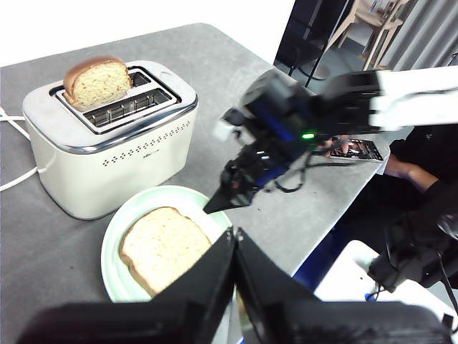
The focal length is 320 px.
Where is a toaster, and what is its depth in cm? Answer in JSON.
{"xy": [99, 155], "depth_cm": 43.7}
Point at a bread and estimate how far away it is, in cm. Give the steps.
Position in the image: (164, 243)
Edge pixels: (132, 275), (189, 219)
Span in the image = √((189 − 132)² + (275 − 219)²) = 80 px
True span ≈ 12.9 cm
Depth = focal length × true span ÷ span in the image = 320 × 12.9 ÷ 80 = 51.6 cm
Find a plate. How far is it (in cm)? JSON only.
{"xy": [123, 289], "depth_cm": 47.7}
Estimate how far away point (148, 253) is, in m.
0.517
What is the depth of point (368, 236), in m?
1.028
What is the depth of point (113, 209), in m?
0.555
